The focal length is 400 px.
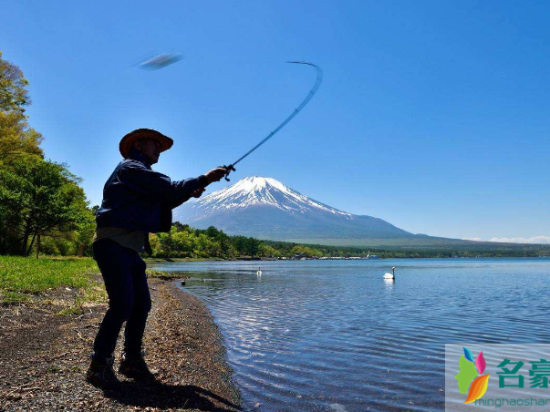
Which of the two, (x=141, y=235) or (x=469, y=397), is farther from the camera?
(x=469, y=397)

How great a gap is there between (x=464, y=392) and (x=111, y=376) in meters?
4.94

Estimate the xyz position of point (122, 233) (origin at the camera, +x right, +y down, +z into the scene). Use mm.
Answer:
(-1634, 299, 4317)

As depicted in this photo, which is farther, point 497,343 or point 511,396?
point 497,343

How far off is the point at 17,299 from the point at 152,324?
3174mm

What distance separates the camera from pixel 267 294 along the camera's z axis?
2213 cm

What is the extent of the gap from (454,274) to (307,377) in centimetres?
5216

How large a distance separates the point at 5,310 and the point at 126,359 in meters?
5.37

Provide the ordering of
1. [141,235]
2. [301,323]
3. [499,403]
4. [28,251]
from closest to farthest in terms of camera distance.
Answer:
[141,235] < [499,403] < [301,323] < [28,251]

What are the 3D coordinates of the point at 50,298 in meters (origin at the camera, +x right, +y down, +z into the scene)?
(-5.99, 2.48, 10.81)

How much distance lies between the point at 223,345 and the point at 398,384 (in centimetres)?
399

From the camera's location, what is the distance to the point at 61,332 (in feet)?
23.6

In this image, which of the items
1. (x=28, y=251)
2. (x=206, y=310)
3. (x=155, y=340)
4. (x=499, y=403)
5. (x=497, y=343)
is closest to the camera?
(x=499, y=403)

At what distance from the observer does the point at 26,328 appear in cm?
737

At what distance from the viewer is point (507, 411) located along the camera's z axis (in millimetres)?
5075

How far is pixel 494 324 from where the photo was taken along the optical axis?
42.3 feet

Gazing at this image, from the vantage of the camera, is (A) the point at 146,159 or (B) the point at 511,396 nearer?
(A) the point at 146,159

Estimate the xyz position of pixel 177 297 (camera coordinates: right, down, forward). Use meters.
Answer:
(-4.70, 4.42, 19.30)

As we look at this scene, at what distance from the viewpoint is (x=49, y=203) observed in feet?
104

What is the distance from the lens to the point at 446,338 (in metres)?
10.1

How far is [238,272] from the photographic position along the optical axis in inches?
2126

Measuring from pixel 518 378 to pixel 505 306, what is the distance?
13.2 metres

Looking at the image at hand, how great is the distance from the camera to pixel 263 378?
6.14 metres
